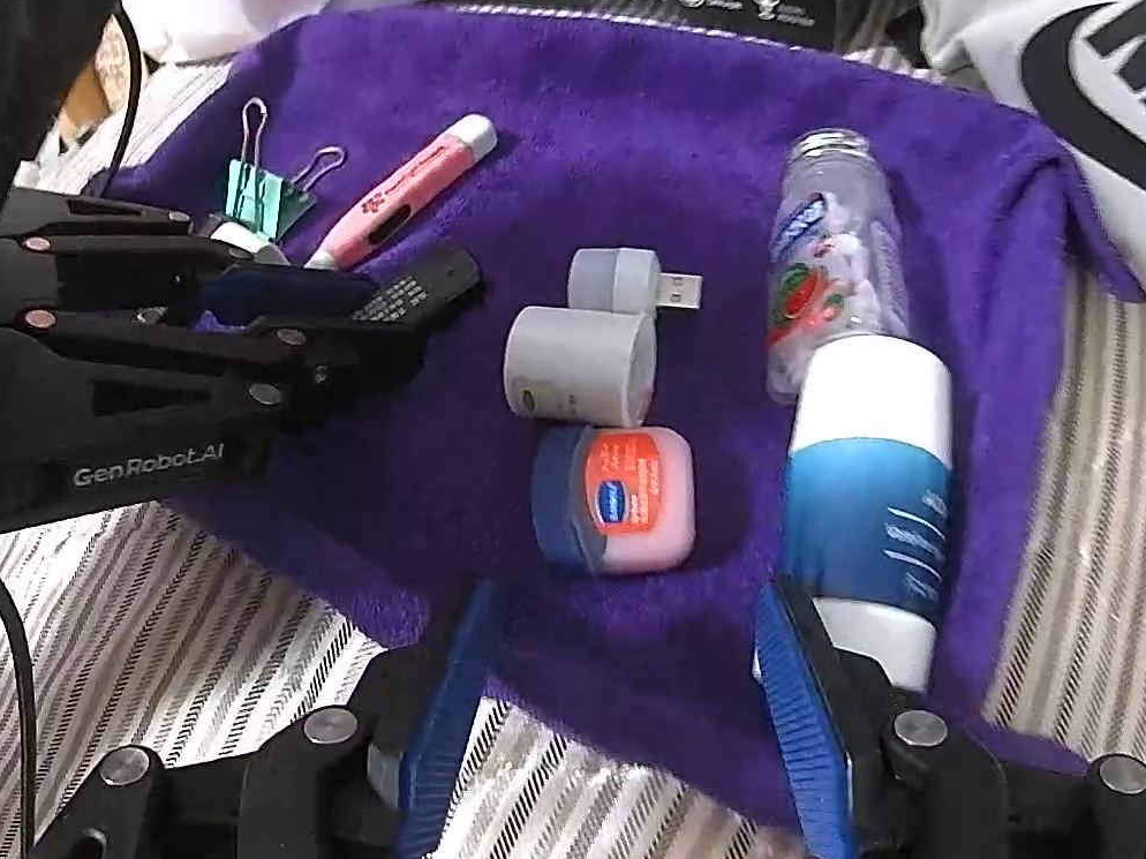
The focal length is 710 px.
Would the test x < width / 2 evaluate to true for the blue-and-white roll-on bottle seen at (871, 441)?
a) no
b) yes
a
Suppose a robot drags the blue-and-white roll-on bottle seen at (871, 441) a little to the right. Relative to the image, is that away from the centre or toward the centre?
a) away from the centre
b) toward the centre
a
